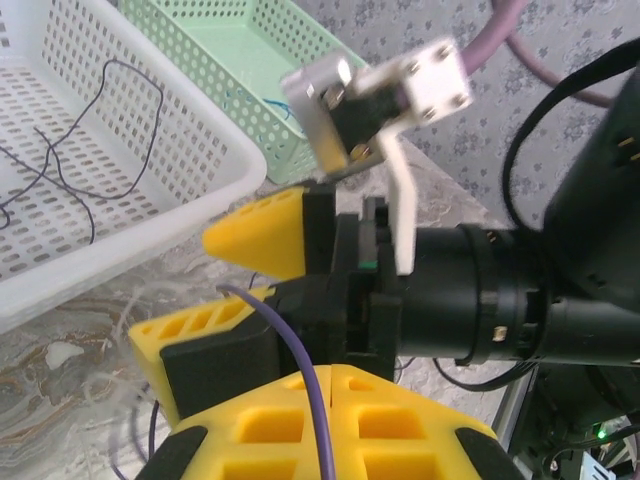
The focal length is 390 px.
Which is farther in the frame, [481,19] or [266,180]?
[481,19]

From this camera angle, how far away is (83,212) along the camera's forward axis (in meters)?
0.329

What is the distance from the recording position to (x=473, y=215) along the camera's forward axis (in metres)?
0.612

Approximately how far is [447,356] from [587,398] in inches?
12.65

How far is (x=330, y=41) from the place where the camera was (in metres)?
0.600

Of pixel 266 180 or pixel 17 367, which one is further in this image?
pixel 266 180

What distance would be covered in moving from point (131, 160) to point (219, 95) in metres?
0.129

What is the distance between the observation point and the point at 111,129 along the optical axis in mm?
382

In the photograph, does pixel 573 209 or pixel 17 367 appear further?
pixel 17 367

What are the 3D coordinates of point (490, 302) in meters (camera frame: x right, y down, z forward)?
(0.060, 0.023, 0.142)

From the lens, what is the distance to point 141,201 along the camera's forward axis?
361 millimetres

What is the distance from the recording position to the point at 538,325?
146 mm

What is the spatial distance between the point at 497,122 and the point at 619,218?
0.607 m

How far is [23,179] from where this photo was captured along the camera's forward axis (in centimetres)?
32.3

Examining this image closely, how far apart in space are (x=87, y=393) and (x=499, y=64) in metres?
0.675

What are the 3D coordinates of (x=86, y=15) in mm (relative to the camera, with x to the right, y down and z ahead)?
(-219, -207, 357)

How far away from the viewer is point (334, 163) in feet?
0.419
